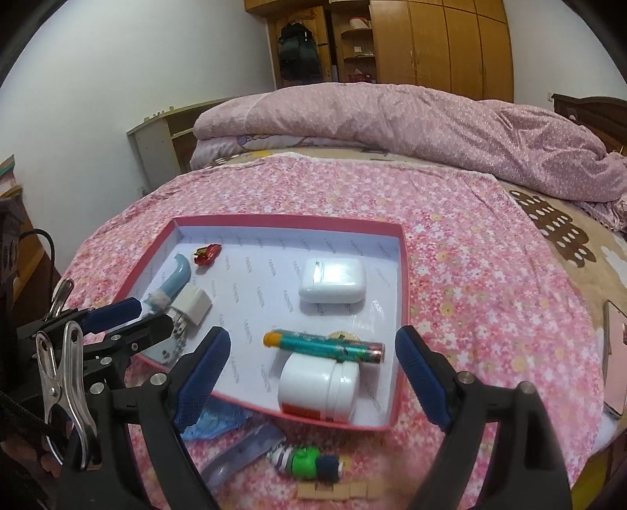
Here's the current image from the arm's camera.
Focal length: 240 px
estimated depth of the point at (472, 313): 16.5 cm
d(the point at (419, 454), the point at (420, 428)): 1.9 cm
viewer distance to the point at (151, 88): 107.8 cm
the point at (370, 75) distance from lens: 220.1 cm
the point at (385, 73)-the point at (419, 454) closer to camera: the point at (419, 454)
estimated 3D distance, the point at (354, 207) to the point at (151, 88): 185.8 cm
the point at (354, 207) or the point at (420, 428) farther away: the point at (354, 207)
